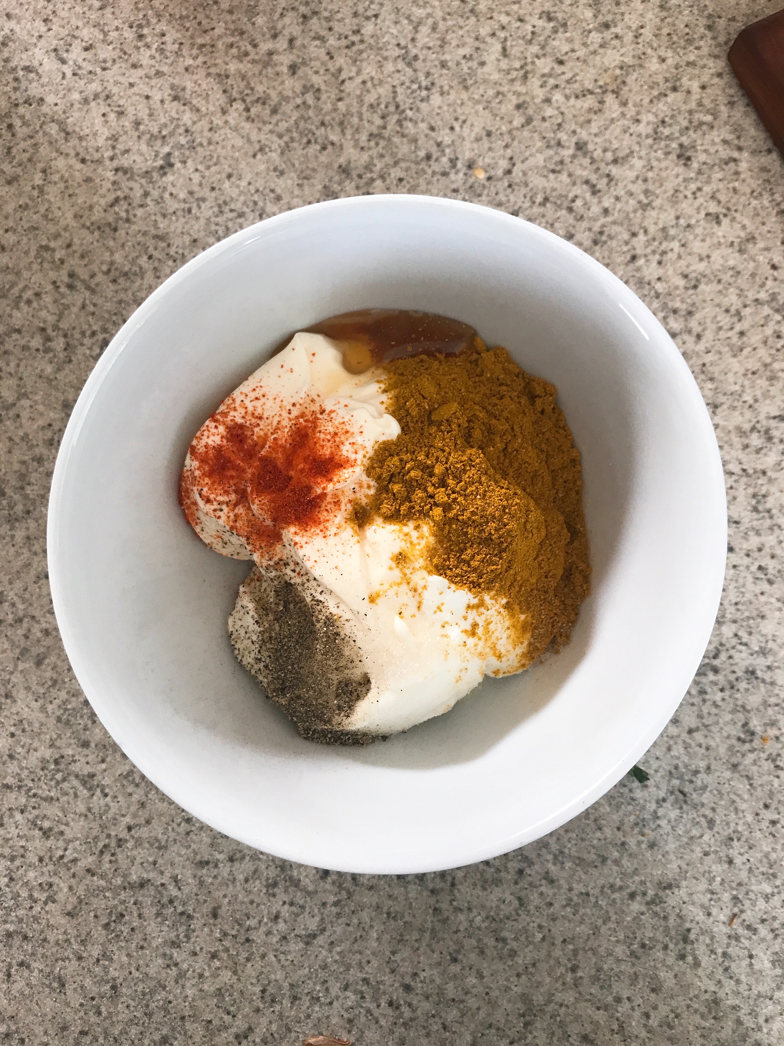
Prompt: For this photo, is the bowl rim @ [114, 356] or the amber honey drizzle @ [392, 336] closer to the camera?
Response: The bowl rim, by the look of it.

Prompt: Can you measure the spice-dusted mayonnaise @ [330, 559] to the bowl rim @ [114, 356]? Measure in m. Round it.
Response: My estimate is 0.07m.

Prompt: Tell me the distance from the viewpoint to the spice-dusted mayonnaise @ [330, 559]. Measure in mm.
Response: About 240mm.

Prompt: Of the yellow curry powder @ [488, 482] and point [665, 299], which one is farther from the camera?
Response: That's point [665, 299].

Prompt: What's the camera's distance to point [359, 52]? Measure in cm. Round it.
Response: Approximately 29cm.

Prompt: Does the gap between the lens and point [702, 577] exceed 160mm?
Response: yes

